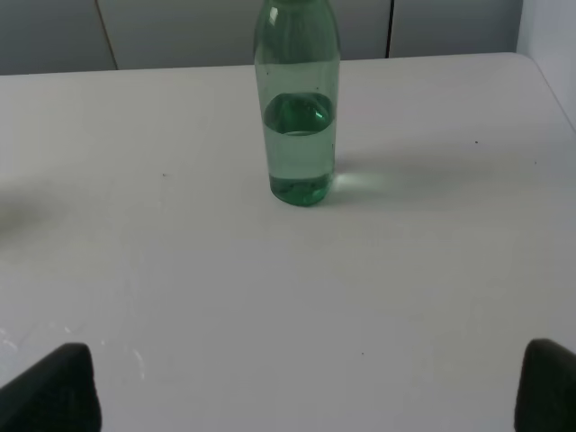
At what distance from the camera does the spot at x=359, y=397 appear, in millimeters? 396 mm.
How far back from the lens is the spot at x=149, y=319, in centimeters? 44.6 cm.
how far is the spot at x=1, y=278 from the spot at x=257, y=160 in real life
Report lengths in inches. 10.3 in.
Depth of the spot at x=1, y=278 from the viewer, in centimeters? 47.9 cm.
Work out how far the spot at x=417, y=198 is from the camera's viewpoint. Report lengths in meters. 0.531 m.
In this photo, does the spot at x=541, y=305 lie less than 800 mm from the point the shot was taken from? Yes.
